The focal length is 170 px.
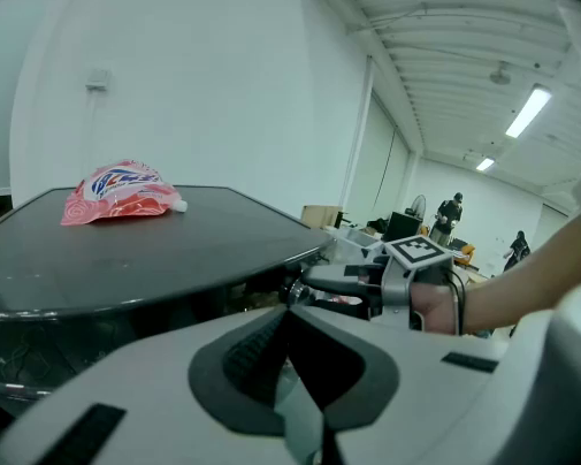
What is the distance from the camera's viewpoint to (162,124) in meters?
0.553

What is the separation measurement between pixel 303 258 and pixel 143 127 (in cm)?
82.2

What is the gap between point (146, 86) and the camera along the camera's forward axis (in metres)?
0.432

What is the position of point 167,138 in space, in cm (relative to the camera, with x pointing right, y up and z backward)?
(-53.8, 40.5, -59.1)

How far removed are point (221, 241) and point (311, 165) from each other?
4.005ft

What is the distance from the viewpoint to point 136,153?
52.6cm

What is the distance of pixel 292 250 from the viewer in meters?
0.244

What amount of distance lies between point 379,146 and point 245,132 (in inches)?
95.92

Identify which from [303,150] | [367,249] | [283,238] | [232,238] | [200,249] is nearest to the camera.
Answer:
[200,249]

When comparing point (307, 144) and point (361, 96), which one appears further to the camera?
point (361, 96)

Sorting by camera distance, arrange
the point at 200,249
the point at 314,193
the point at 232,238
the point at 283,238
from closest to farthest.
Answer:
1. the point at 200,249
2. the point at 232,238
3. the point at 283,238
4. the point at 314,193

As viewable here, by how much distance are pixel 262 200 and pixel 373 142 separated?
2.126 meters

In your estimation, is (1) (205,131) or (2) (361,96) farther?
(2) (361,96)

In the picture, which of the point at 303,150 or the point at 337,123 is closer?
the point at 303,150

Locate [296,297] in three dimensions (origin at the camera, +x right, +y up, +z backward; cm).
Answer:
(0.8, -8.7, -22.4)

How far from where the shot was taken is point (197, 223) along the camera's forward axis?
0.261 meters

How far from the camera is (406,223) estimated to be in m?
2.106

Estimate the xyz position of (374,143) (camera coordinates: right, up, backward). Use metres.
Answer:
(1.277, 1.321, -2.276)

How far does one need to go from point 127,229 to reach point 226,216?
0.172 m

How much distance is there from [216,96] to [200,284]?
0.904 meters

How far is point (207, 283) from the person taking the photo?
14.4 cm

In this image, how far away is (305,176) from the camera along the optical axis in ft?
4.253

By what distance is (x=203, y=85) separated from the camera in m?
0.582
